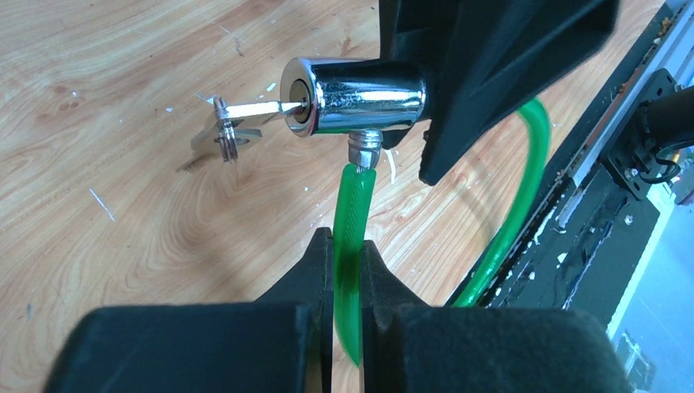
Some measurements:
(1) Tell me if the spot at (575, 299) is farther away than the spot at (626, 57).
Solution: no
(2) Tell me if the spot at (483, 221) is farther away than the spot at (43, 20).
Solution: yes
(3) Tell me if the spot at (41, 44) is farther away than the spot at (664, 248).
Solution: no
